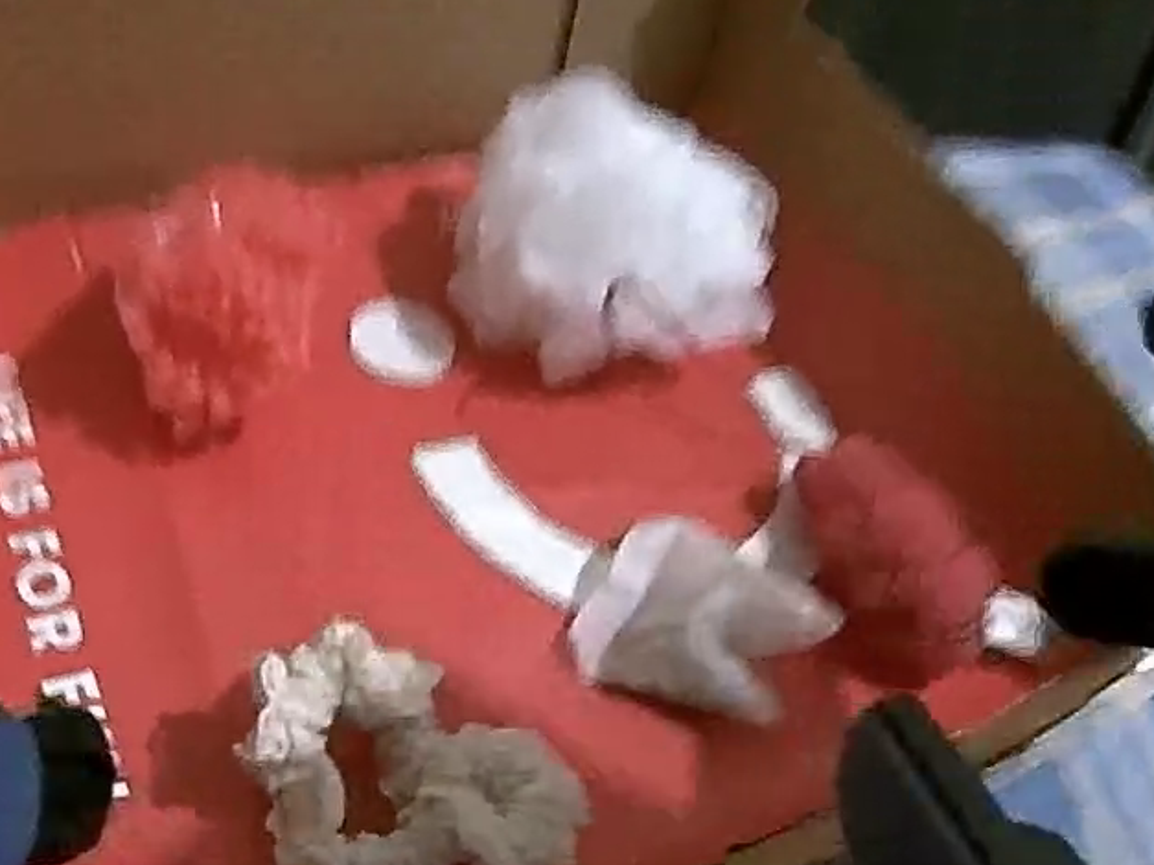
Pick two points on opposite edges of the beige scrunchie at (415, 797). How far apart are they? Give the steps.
Real span ≈ 5.9 cm
Opposite edges: (264, 792), (541, 737)
Span in pixels = sqrt((541 - 264)^2 + (792 - 737)^2) = 282 px
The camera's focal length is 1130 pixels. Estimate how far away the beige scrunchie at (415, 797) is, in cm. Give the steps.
Depth = focal length * real span / span in pixels = 1130 * 5.9 / 282 = 23.6 cm
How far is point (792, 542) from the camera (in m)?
0.313
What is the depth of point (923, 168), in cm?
32.7
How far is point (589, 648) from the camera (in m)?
0.274
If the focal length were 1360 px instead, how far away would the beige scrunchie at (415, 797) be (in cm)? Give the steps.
Depth = focal length * real span / span in pixels = 1360 * 5.9 / 282 = 28.5 cm
